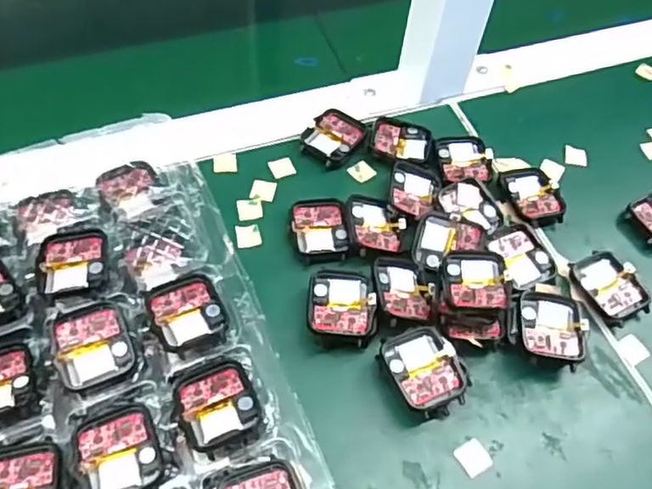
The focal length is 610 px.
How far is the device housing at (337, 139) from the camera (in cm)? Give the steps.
Endpoints: (359, 121), (326, 169)
Physical span ≈ 4.2 cm
Span in pixels = sqrt((359 - 326)^2 + (169 - 121)^2) = 58 px
Depth = focal length * physical span / span in pixels = 610 * 4.2 / 58 = 44.2 cm
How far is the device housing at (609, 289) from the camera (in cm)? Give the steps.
Endpoints: (586, 257), (622, 326)
Physical span ≈ 4.9 cm
Span in pixels = sqrt((622 - 586)^2 + (326 - 257)^2) = 78 px
Depth = focal length * physical span / span in pixels = 610 * 4.9 / 78 = 38.3 cm
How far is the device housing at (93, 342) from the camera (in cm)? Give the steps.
Endpoints: (54, 362), (129, 333)
Physical span ≈ 4.2 cm
Span in pixels = sqrt((129 - 54)^2 + (362 - 333)^2) = 80 px
Depth = focal length * physical span / span in pixels = 610 * 4.2 / 80 = 32.0 cm
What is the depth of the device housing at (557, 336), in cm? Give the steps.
Endpoints: (571, 298), (571, 371)
Physical span ≈ 4.2 cm
Span in pixels = 371 - 298 = 73 px
Depth = focal length * physical span / span in pixels = 610 * 4.2 / 73 = 35.1 cm
